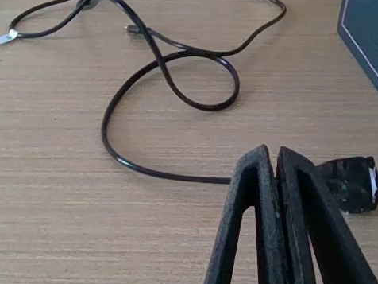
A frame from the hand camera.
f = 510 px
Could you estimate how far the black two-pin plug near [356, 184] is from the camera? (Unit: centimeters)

Estimated at 27.6 cm.

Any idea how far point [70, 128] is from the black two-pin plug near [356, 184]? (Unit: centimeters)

That's roughly 19.1 cm.

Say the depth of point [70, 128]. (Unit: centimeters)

It's roughly 35.3 cm from the lens.

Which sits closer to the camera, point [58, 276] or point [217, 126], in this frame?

Point [58, 276], by the look of it.

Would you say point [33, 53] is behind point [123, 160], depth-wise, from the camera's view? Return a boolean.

True

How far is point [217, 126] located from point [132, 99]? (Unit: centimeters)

Roughly 6.7 cm.

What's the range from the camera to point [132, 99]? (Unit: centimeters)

Somewhere near 37.2 cm.

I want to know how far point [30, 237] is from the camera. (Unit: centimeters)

28.6 cm or so.

